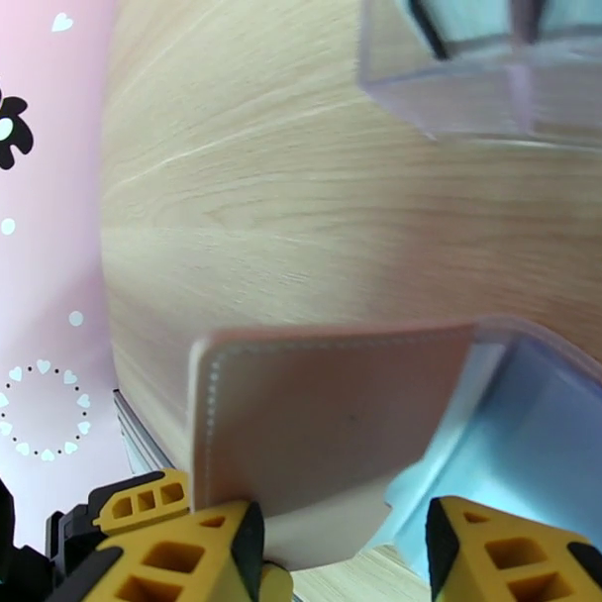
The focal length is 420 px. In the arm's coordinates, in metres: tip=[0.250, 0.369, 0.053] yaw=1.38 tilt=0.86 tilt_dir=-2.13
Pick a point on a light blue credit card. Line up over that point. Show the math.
Light blue credit card: at (572, 447)
Where the gripper would land: (407, 480)
Offset right in the image ≈ 0.038 m
Offset up in the image ≈ 0.015 m
Image right, in the arm's axes = (cos(yaw), sin(yaw)) = (cos(1.38), sin(1.38)) = (0.190, 0.982)
Image up, in the arm's axes = (-sin(yaw), cos(yaw)) = (-0.982, 0.190)
Move = offset right * image right + offset up * image up = 0.038 * (0.190, 0.982) + 0.015 * (-0.982, 0.190) = (-0.008, 0.040) m
Target = tip + move = (0.250, 0.369) + (-0.008, 0.040) = (0.242, 0.409) m
Distance to move = sqrt((-0.008)^2 + 0.040^2) = 0.041 m
Lined up to begin with (within 0.02 m)? 0.041 >= 0.02, so no
